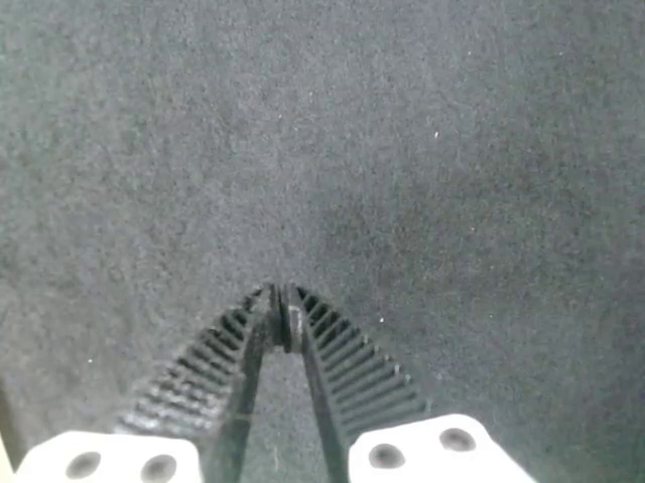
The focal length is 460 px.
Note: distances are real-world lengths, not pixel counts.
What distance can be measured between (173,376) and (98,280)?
75 millimetres

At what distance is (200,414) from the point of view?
83 mm

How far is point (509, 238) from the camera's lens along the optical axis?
14.6cm

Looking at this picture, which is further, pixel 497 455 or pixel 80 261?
pixel 80 261

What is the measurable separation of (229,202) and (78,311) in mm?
62

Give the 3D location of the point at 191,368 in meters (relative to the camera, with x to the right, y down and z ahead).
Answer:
(-0.026, 0.028, 0.094)

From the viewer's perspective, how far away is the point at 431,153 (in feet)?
0.478

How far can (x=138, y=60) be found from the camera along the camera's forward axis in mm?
149

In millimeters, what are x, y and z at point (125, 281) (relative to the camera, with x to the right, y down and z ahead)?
(-63, 16, 152)

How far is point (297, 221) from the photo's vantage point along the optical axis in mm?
148

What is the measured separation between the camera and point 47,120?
151 millimetres

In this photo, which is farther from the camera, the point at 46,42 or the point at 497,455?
the point at 46,42

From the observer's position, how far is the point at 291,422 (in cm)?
15.0

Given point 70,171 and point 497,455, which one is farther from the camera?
point 70,171

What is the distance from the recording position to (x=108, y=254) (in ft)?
0.497

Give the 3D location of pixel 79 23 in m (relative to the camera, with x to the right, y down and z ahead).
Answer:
(-0.077, -0.069, 0.149)

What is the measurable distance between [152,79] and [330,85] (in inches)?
2.26

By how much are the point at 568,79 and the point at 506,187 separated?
38 millimetres

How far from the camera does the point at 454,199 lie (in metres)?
0.146

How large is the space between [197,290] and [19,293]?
2.36 inches

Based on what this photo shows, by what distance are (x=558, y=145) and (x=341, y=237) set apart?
7.4 centimetres
